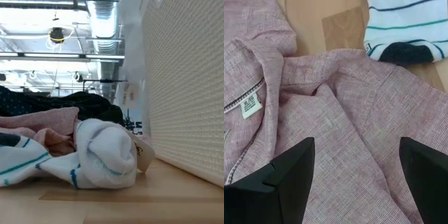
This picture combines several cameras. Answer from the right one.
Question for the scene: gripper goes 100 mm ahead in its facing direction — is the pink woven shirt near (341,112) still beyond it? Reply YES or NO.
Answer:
NO
